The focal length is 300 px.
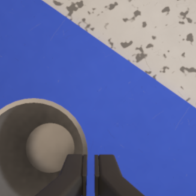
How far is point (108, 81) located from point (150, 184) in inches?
4.22

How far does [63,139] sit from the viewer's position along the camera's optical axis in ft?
0.953

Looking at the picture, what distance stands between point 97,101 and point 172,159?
9.1 centimetres

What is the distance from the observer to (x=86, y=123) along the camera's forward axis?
297mm

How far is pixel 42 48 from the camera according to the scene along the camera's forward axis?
0.305 meters

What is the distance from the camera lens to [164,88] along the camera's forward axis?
30.2cm

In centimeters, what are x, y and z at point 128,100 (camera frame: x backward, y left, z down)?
(-30.0, -3.0, 0.2)

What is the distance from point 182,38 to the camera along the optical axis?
0.311 meters

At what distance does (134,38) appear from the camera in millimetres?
310

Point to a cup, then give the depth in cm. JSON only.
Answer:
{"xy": [26, 149], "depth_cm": 28.9}

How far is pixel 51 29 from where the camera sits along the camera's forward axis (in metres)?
0.307

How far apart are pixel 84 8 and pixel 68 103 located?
10.2 centimetres

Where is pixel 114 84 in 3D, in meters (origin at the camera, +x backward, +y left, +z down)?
(-0.302, -0.016, -0.013)

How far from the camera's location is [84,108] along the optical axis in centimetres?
29.8
